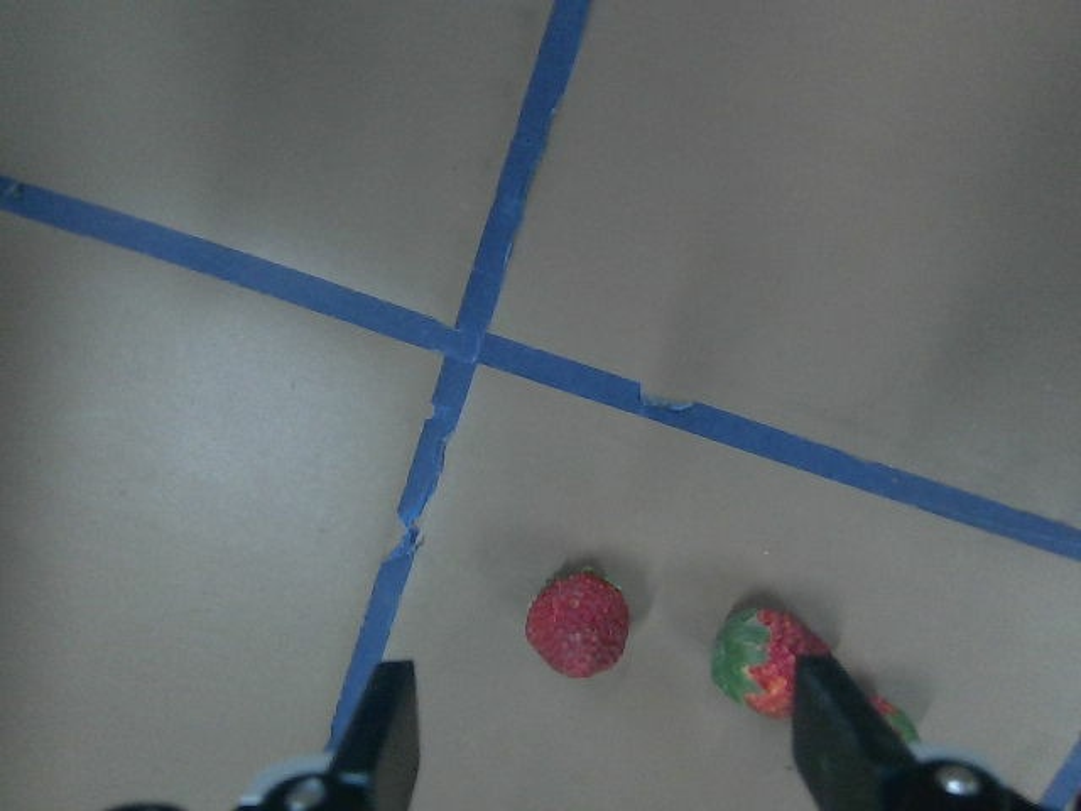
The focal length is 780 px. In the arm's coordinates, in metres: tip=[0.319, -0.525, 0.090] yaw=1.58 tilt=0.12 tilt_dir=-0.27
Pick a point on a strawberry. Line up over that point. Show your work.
Strawberry: at (580, 617)
Going straight down, the gripper lands at: (593, 528)
Gap right in the picture ≈ -0.004 m
Gap up in the picture ≈ -0.019 m
Picture right, in the arm's axes = (cos(yaw), sin(yaw)) = (cos(1.58), sin(1.58)) = (-0.009, 1.000)
Picture up, in the arm's axes = (-sin(yaw), cos(yaw)) = (-1.000, -0.009)
Move = gap right × picture right + gap up × picture up = -0.004 × (-0.009, 1.000) + (-0.019) × (-1.000, -0.009) = (0.019, -0.004) m
Target = tip + move = (0.319, -0.525) + (0.019, -0.004) = (0.338, -0.529) m
Distance to move = √(0.019² + (-0.004)²) = 0.019 m
Lined up before the move (within 0.02 m)? 0.019 < 0.02, so yes
